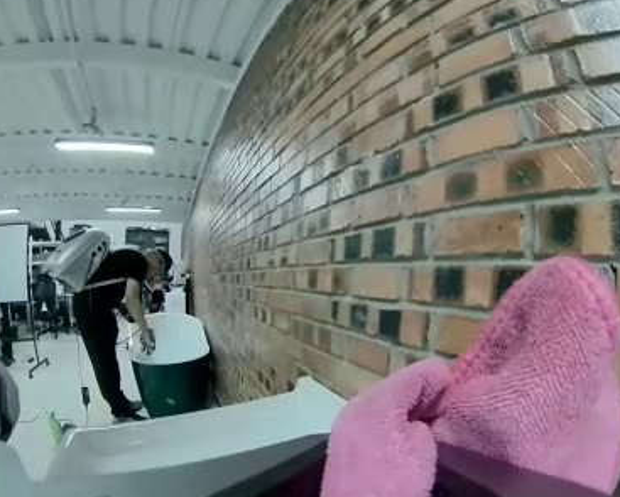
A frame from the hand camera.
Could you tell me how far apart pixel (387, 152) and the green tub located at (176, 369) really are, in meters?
~1.868 m
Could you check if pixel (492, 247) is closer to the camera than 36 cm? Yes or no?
yes
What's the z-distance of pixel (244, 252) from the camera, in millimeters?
Its depth is about 1117 mm.
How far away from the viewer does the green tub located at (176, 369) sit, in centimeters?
Roughly 159.6 cm.
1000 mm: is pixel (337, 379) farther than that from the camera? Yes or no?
no
